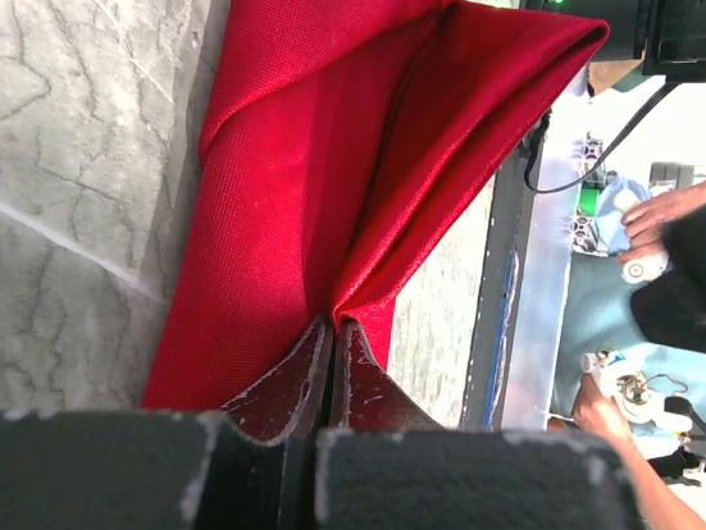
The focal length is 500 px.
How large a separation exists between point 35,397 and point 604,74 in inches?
27.22

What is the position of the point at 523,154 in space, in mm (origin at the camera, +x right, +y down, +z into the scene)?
(125, -81, 365)

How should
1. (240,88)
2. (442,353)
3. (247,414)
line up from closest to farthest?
1. (247,414)
2. (240,88)
3. (442,353)

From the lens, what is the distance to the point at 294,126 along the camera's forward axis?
0.407 ft

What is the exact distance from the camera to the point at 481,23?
0.473 ft

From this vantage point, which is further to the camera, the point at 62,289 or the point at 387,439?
the point at 62,289

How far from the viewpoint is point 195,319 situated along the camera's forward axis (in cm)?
10.6

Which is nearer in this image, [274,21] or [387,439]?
[387,439]

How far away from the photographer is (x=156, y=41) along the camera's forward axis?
0.311ft

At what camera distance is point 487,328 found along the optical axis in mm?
349

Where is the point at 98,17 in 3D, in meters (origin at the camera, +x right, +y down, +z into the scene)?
(-0.043, -0.042, 0.084)

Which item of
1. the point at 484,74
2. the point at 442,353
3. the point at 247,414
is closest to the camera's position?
the point at 247,414

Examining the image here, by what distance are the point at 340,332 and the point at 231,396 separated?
3.1 centimetres

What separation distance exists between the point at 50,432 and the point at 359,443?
2.1 cm

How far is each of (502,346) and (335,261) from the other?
276 mm

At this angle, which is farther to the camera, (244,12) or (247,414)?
(244,12)

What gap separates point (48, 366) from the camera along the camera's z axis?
8.5 centimetres

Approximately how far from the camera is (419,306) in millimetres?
234

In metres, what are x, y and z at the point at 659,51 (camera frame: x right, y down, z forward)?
(0.191, -0.133, 0.309)

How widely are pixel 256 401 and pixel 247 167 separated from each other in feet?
0.171

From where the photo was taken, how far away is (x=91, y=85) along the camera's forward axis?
0.279 ft

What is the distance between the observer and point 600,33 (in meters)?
0.127
